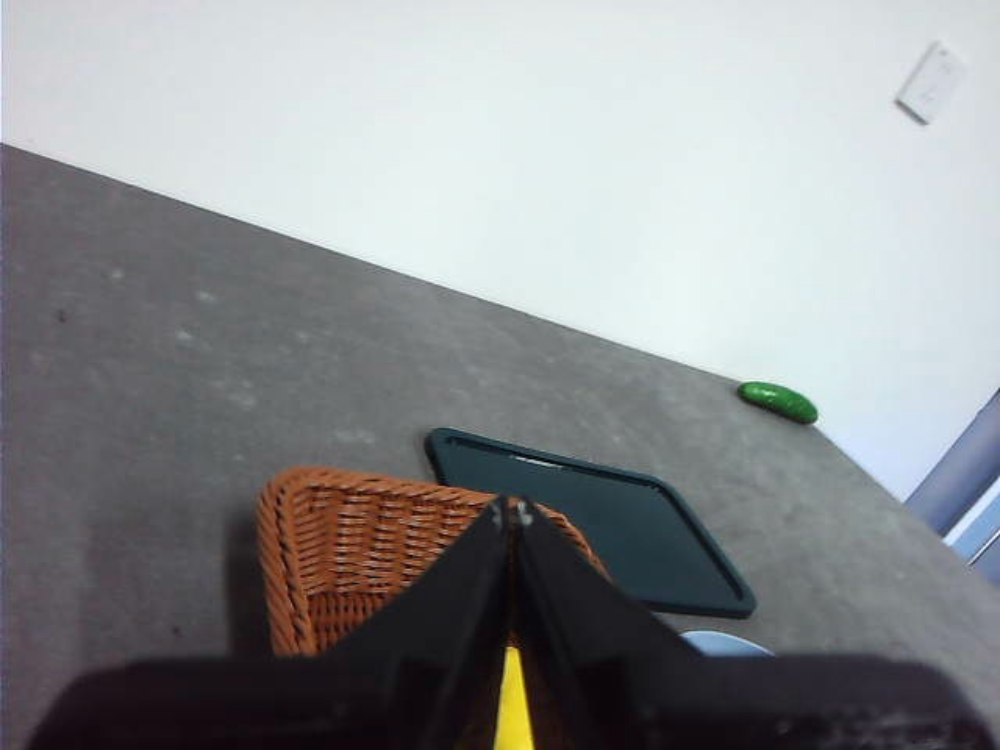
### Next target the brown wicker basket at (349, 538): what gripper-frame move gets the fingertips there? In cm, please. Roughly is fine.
8 centimetres left, 14 centimetres down and 20 centimetres forward

